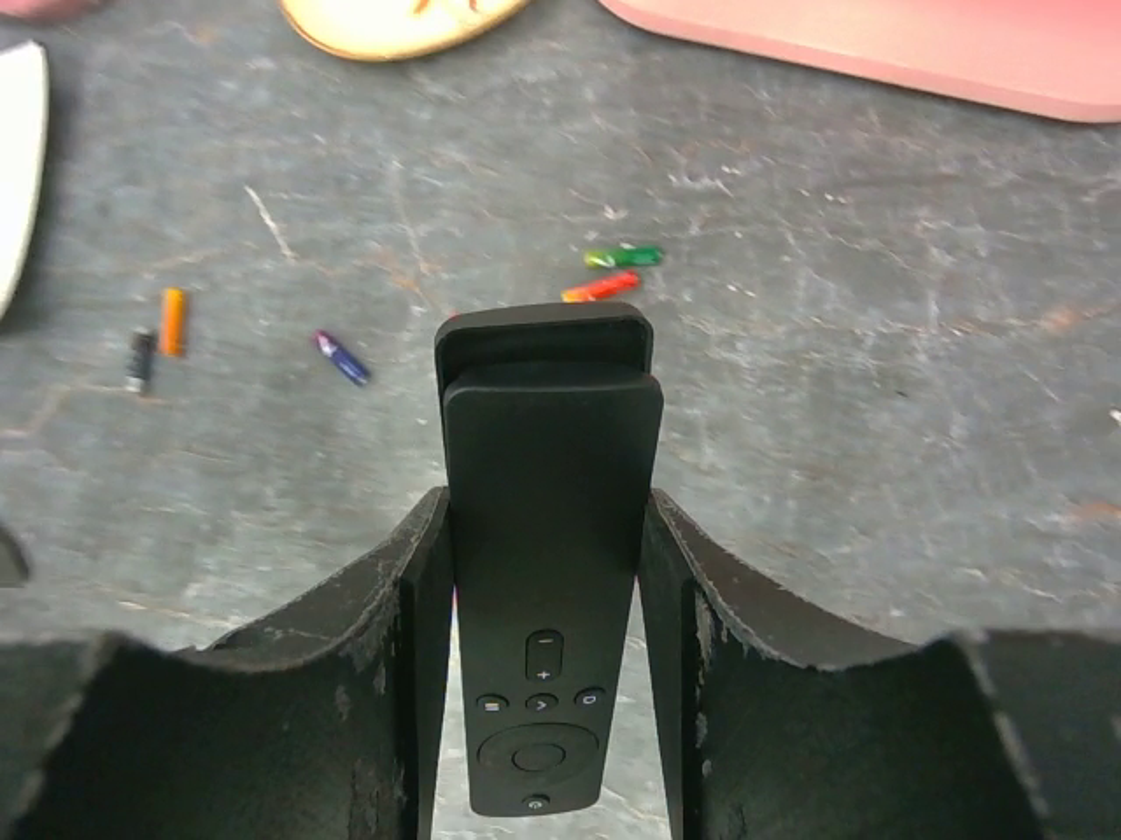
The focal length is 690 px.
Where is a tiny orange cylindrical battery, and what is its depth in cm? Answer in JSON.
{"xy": [172, 336], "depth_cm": 42.3}
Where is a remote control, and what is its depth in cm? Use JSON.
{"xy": [550, 394], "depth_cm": 11.6}
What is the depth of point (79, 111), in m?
0.484
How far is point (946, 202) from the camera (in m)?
0.377
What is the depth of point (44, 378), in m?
0.440
